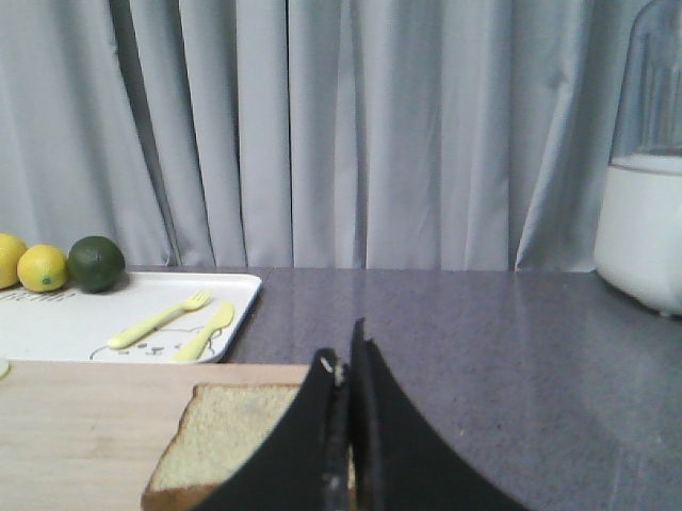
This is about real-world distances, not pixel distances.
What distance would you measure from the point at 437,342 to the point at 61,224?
1.949ft

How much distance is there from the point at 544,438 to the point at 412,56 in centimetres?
50.7

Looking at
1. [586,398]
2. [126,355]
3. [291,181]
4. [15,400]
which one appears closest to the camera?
[15,400]

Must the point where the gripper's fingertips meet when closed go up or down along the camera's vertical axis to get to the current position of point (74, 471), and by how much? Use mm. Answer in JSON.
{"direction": "down", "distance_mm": 106}

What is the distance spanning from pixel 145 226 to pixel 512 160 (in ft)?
1.791

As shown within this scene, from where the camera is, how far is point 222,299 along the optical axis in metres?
0.649

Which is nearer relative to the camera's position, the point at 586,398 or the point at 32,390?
the point at 32,390

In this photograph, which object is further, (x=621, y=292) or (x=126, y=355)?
(x=621, y=292)

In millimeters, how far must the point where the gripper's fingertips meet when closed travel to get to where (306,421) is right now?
35

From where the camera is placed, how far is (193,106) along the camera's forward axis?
750 millimetres

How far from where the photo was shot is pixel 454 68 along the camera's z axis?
705 millimetres

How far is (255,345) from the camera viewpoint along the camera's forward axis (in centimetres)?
53.2

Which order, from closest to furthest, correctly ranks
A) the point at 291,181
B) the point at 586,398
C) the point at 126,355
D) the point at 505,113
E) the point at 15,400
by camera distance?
1. the point at 15,400
2. the point at 586,398
3. the point at 126,355
4. the point at 505,113
5. the point at 291,181

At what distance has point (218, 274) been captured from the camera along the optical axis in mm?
718

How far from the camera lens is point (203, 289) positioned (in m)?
0.694

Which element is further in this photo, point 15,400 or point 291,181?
point 291,181

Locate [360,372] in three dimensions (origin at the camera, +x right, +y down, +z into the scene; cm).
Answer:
(0.4, 2.4, 9.8)

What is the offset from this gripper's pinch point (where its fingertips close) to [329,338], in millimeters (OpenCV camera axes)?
(-11, 68, 434)

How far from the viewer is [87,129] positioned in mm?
759

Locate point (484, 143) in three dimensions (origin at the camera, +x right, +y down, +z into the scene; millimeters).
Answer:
(198, -135, 710)

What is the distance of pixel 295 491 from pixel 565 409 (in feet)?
1.364

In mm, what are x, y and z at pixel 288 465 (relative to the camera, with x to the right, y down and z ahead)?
(-7, 30, 71)

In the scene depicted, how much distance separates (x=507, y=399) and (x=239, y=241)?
494 millimetres

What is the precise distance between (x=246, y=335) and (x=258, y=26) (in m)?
0.428

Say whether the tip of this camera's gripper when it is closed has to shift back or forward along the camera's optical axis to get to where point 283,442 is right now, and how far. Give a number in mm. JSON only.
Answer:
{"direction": "back", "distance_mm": 40}

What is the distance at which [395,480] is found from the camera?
66 millimetres

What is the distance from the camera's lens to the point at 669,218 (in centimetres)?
56.4
